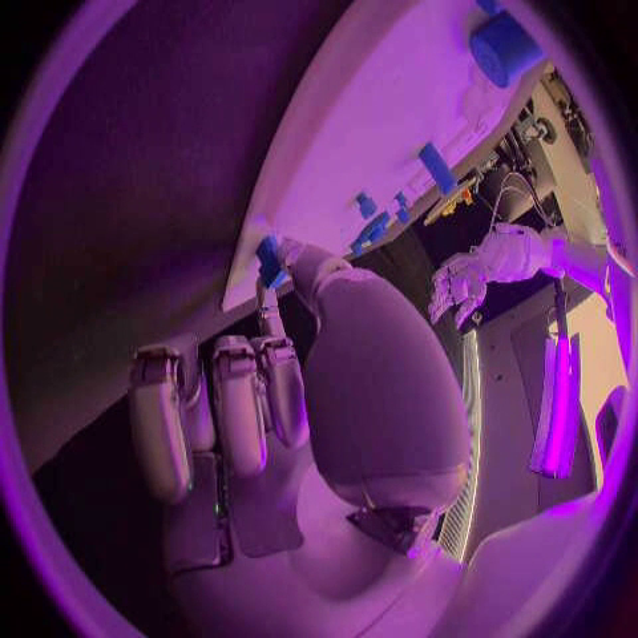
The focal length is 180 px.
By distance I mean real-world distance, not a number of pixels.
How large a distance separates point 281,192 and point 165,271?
7.3cm

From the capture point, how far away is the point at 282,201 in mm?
75

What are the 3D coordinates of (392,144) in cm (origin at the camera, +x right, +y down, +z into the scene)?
(4.7, -8.4, 8.2)

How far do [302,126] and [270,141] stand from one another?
18 millimetres

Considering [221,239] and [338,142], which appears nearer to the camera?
[338,142]

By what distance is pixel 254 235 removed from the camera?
0.106 meters

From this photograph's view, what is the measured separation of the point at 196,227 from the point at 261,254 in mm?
53

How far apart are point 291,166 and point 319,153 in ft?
0.041

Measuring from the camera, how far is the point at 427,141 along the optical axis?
3.91 inches

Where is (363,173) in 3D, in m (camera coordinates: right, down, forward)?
(0.031, -0.073, 0.096)

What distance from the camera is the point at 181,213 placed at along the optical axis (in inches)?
2.43

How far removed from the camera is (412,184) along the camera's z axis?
0.653ft

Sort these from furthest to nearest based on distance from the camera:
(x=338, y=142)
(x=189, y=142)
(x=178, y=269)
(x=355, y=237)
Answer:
(x=355, y=237), (x=178, y=269), (x=338, y=142), (x=189, y=142)

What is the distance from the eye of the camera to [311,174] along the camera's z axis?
0.233 ft

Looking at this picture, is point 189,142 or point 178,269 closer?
point 189,142

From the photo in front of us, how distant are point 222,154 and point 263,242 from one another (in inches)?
2.56

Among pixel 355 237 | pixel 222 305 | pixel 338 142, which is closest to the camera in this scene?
pixel 338 142

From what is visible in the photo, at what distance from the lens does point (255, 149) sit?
6.3cm

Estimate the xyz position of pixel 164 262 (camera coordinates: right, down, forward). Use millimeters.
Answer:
(-81, -24, 74)

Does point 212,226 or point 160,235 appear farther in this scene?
point 212,226

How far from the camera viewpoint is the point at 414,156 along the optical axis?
0.363 feet

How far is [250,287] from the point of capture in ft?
0.564
